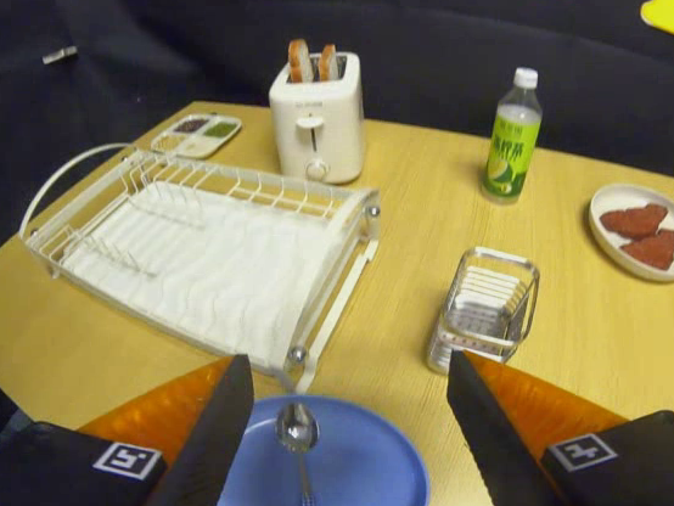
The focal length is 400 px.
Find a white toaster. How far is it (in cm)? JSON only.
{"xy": [318, 107], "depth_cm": 48.7}
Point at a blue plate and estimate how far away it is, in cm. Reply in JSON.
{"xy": [366, 462], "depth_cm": 24.6}
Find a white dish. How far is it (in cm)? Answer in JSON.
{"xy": [619, 195], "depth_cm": 50.9}
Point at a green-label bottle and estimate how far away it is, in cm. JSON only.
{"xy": [517, 122], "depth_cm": 45.3}
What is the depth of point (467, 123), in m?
0.758
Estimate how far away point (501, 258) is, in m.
0.315
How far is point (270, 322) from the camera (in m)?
0.366
